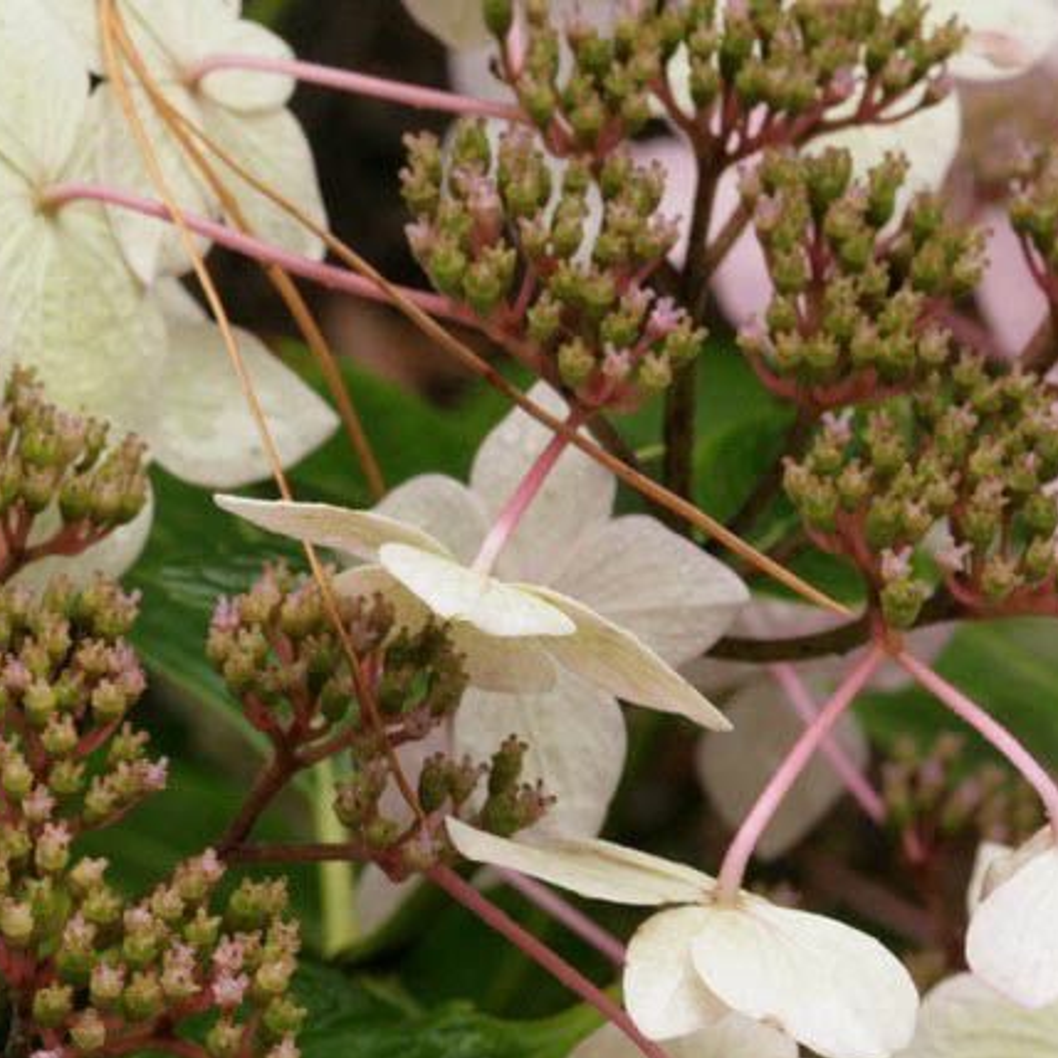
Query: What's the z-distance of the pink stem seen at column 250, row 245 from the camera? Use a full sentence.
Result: The range from the camera to the pink stem seen at column 250, row 245 is 13 inches.
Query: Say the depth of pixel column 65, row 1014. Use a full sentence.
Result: Pixel column 65, row 1014 appears at a camera distance of 11 inches.
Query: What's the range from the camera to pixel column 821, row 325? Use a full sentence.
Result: The depth of pixel column 821, row 325 is 12 inches.
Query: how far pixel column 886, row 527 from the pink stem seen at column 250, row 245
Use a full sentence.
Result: A string stretched from pixel column 886, row 527 to the pink stem seen at column 250, row 245 would measure 2 inches.
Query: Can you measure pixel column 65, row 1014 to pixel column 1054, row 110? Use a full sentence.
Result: distance from pixel column 65, row 1014 to pixel column 1054, row 110 is roughly 7 inches
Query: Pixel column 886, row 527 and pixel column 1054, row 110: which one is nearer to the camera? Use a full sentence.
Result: Between pixel column 886, row 527 and pixel column 1054, row 110, the one closer to the camera is pixel column 886, row 527.
